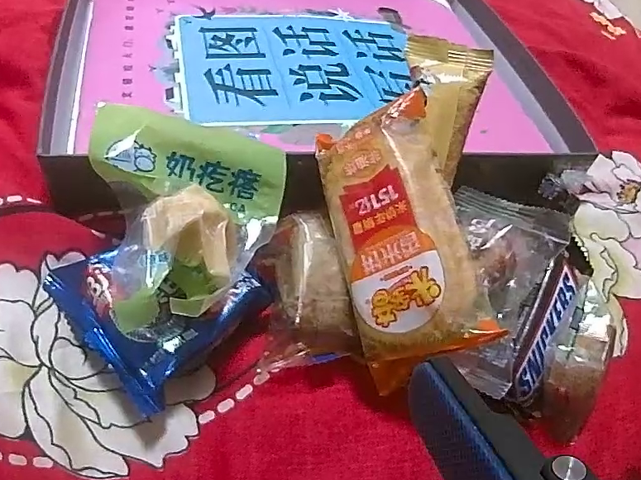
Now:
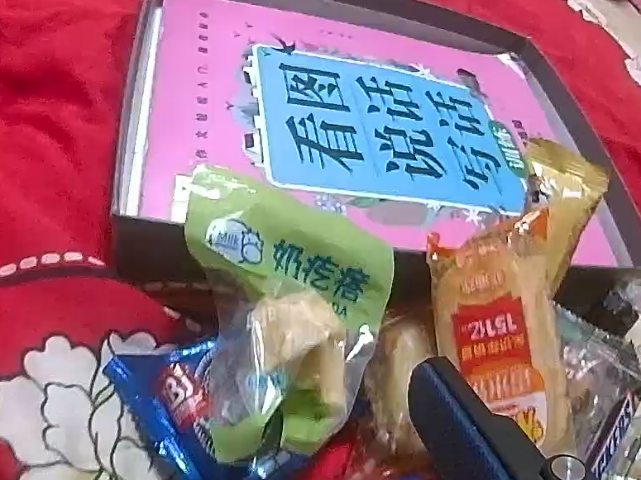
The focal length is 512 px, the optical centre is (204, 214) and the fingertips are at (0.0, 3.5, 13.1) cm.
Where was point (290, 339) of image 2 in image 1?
[172, 221]
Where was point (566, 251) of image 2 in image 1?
[455, 130]
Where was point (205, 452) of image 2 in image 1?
[120, 333]
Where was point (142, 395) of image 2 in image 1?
[75, 301]
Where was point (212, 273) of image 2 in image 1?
[117, 187]
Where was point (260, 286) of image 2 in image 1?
[152, 187]
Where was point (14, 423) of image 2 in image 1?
out of view
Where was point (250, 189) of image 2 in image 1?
[144, 116]
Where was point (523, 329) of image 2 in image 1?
[404, 196]
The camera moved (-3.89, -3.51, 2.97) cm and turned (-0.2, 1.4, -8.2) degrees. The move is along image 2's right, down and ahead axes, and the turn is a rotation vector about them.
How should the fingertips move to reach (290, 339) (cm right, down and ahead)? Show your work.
Match in image 1: (172, 221)
Lens distortion: small
Without the rotation = (172, 221) rotated by (0.2, -1.4, 8.2) degrees = (159, 214)
Shift in x = 159 - 290 = -131 px
Pixels from centre = 159 - 204 = -45 px
Depth = (focal length · move right - pixels from centre · move ahead) / shift = (512 · (-3.89) - (-45) · 2.97) / (-131) = (-1991.68 - (-133.65)) / (-131) = -1858.03 / (-131) = 14.2 cm
Right of the camera ≈ 2.5 cm
Down from the camera ≈ 3.6 cm
From the fingertips = (right, down, depth) - fingertips = (2.5, 3.6, 14.2) - (0.0, 3.5, 13.1) = (2.5, 0.1, 1.1) cm
Is that point where the fingertips would close? maybe
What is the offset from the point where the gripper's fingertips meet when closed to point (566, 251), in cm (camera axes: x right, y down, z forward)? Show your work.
Match in image 1: (455, 130)
Lens distortion: too large to triangulate
Estimated depth ≈ 16.2 cm
Right of the camera ≈ 14.0 cm
Down from the camera ≈ 1.4 cm
From the fingertips = (right, down, depth) - fingertips = (14.0, 1.4, 16.2) - (0.0, 3.5, 13.1) = (14.0, -2.1, 3.1) cm
Is that point where the fingertips would close? no
